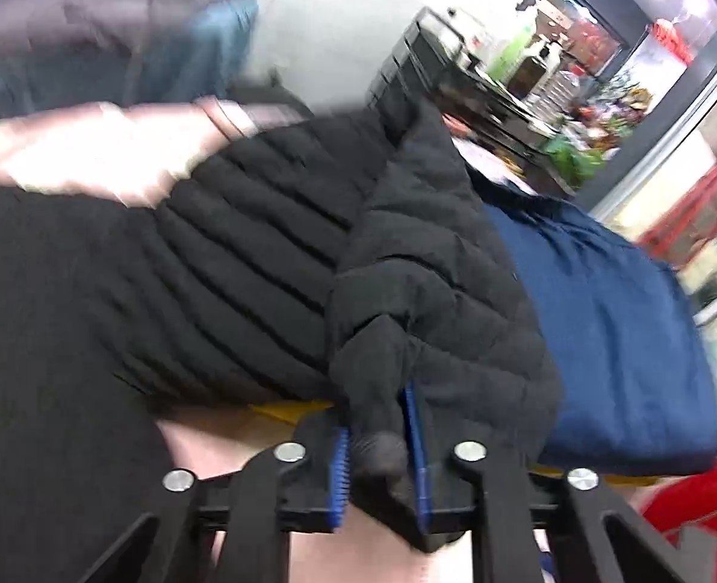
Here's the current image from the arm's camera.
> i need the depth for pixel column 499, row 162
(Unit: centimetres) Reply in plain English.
I'd estimate 61.2cm.
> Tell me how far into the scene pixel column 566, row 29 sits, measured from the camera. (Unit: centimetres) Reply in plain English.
Roughly 287.7cm.
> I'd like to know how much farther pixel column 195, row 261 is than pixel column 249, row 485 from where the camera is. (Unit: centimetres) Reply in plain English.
Around 11.1cm deeper.
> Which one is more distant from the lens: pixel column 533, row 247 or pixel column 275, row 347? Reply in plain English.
Probably pixel column 533, row 247.
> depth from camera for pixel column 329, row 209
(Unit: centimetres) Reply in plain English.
17.5cm or so.
